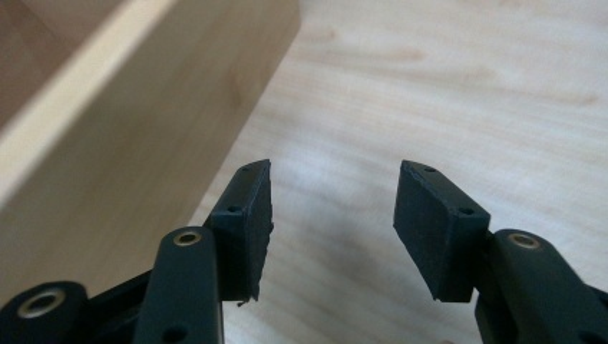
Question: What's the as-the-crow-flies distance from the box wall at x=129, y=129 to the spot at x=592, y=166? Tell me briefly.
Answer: About 18.3 centimeters apart.

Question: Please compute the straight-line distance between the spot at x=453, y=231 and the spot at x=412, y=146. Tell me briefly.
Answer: Close to 8.1 centimeters.

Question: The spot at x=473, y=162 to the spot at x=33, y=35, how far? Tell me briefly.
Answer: They're about 19.3 centimeters apart.

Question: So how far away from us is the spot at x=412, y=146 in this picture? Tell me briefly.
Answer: I'd estimate 14.5 centimeters.

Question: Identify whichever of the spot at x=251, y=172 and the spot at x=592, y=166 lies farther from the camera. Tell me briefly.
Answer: The spot at x=592, y=166 is the farther one.

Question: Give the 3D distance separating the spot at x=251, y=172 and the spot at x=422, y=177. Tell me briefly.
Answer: Roughly 4.8 centimeters in a straight line.

